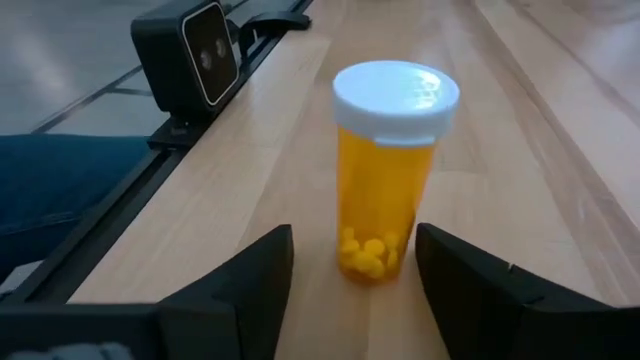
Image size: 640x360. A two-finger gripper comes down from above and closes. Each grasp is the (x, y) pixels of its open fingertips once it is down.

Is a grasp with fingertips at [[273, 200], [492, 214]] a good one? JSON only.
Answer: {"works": true}

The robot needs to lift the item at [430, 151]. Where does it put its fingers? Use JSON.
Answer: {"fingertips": [[292, 176], [474, 203]]}

